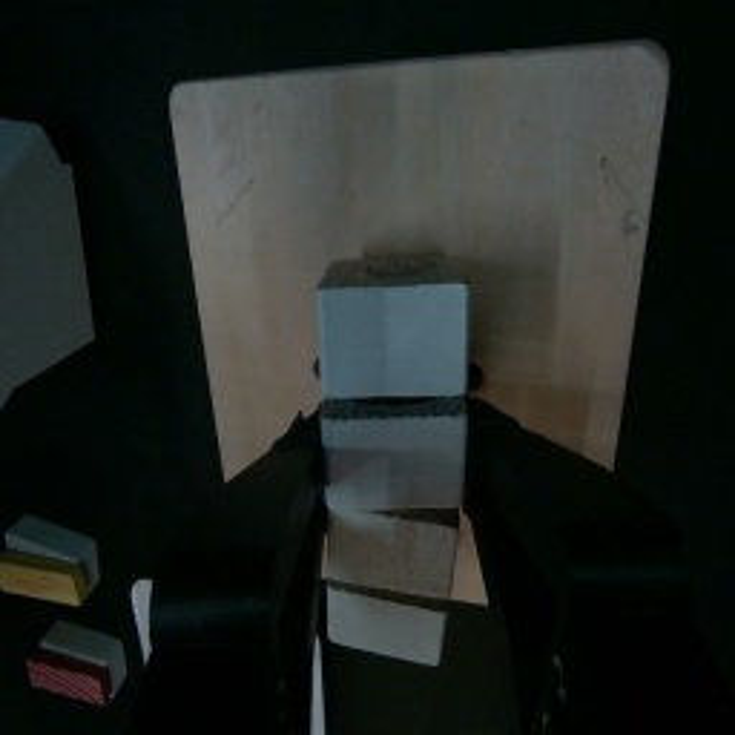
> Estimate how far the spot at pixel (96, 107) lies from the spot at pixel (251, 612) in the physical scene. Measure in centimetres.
23.0 centimeters
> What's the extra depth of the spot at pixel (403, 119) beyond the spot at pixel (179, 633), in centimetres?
8.6 centimeters
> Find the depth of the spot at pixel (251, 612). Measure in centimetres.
7.0 centimeters
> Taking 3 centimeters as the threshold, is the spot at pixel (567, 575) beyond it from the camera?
yes
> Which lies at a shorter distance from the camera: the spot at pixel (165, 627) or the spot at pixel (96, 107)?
the spot at pixel (165, 627)
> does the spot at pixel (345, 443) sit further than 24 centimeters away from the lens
no
